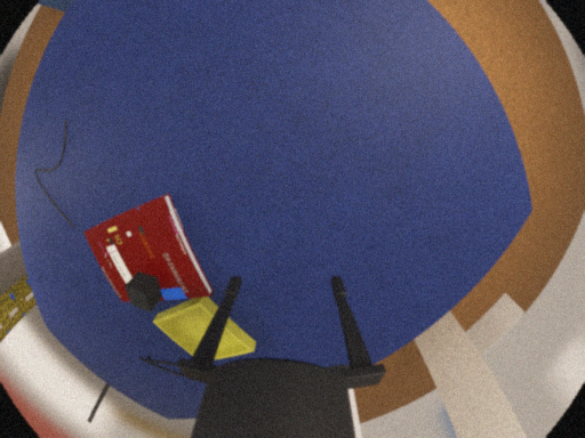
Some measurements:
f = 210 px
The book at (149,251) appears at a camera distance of 8 in.
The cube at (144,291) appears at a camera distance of 7 in.
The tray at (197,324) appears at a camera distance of 10 in.
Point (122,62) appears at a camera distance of 5 in.
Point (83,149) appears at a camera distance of 7 in.
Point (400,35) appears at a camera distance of 5 in.
